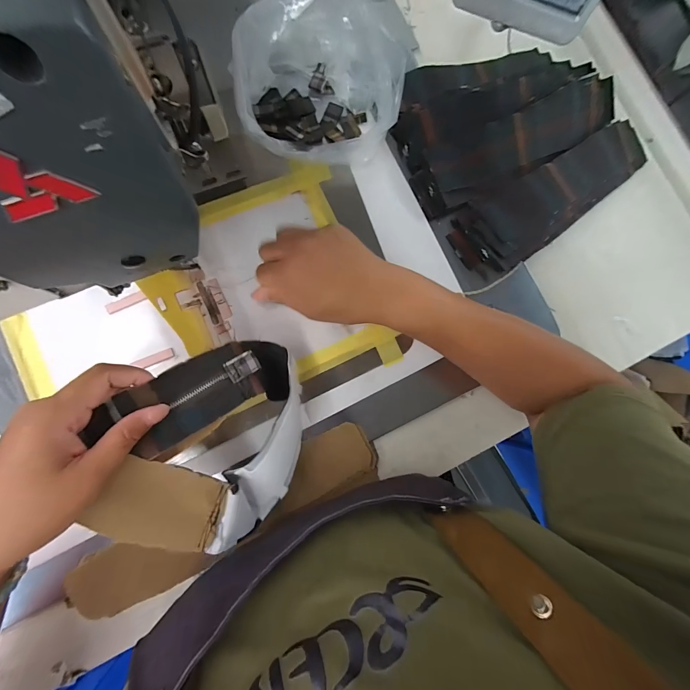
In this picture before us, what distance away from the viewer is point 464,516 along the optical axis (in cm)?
21.5

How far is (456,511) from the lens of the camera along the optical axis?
0.22 meters

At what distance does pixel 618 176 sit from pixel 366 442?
1.625 ft

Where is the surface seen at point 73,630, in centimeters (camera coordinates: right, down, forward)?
(-25.7, 27.1, 29.2)

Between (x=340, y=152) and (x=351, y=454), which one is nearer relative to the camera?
(x=351, y=454)

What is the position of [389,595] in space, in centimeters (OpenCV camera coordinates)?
(2.6, 14.6, 18.0)

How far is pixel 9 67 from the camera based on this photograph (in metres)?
0.10

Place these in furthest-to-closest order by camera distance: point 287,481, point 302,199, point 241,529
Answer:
point 302,199 > point 287,481 > point 241,529

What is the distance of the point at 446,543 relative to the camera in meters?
0.20

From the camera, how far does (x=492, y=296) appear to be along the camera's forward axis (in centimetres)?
36.8

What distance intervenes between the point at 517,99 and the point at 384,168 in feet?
0.59

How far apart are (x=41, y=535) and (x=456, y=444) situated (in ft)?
1.16

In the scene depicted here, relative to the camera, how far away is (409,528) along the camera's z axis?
22.0 centimetres

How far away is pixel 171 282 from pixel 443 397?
0.31 metres

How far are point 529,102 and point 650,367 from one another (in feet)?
1.41

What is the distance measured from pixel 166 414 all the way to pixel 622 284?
1.734 feet

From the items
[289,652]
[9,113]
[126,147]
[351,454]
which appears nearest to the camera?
[9,113]

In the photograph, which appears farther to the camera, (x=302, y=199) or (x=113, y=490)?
(x=302, y=199)

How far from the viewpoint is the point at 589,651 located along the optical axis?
0.14 metres

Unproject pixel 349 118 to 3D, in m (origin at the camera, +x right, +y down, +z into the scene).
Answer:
(0.006, -0.283, 0.385)

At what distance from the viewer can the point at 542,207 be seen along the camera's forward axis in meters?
0.37

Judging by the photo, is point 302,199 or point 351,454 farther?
point 302,199

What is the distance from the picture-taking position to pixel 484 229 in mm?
365
